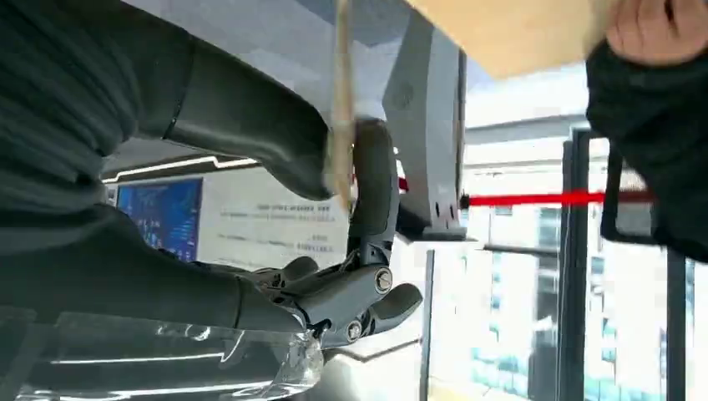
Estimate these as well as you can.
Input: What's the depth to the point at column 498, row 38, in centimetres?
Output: It's roughly 46.8 centimetres from the lens.
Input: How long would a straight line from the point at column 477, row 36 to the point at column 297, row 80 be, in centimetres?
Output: About 237.5 centimetres apart.
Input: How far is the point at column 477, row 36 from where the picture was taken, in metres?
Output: About 0.467 metres.
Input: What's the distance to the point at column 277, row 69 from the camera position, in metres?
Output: Approximately 2.492 metres.
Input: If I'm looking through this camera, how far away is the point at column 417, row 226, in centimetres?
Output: Around 123.9 centimetres.
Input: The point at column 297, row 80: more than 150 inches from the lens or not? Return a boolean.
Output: False
